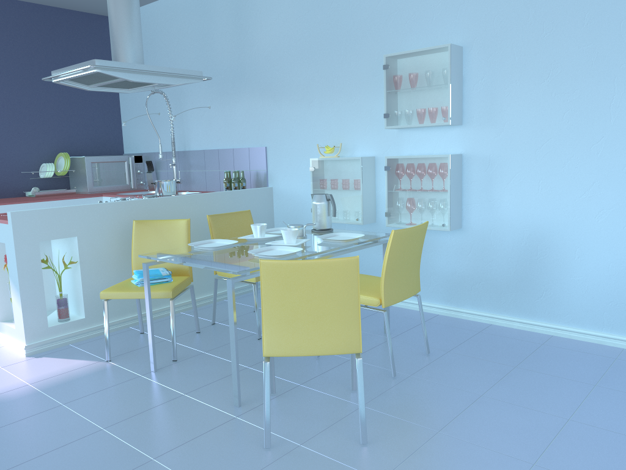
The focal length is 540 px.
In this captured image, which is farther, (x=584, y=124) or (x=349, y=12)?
(x=349, y=12)

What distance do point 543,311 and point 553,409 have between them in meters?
0.99

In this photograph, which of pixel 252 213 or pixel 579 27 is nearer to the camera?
pixel 579 27

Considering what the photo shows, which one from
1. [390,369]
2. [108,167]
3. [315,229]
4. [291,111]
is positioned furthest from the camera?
[108,167]

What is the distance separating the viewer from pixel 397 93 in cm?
332

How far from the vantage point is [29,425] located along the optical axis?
221 cm

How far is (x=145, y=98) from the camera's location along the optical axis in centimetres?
535

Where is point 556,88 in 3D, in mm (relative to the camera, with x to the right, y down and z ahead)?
(1290, -775, 2871)

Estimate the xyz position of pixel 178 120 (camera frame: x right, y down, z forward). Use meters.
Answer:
(-1.25, -1.06, 5.05)

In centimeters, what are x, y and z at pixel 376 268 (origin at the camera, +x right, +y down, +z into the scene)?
(45, 23, 379)

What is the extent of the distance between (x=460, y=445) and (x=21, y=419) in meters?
1.77

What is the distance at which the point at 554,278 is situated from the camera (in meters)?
3.01

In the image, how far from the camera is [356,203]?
3632 millimetres

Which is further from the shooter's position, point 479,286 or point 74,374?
point 479,286

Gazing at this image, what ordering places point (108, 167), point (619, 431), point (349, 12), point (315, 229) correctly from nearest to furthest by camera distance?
point (619, 431) < point (315, 229) < point (349, 12) < point (108, 167)

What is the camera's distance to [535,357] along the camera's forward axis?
2.73 metres

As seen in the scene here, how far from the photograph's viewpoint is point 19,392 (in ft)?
8.29

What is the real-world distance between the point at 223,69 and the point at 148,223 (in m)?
1.89

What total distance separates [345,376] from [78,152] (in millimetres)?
4008

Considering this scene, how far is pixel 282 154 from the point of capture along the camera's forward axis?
4.24 metres

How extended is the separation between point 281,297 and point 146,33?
4203 mm

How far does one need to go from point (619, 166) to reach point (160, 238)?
251 centimetres

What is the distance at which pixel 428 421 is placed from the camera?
83.7 inches
